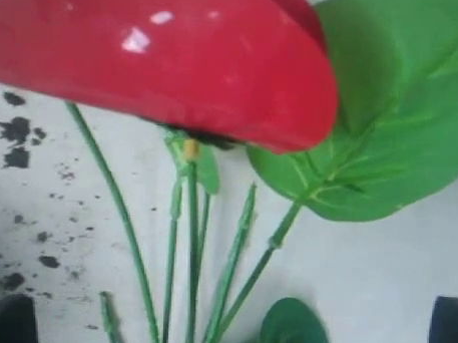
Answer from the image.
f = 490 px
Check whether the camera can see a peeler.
nope
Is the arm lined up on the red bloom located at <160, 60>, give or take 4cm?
nope
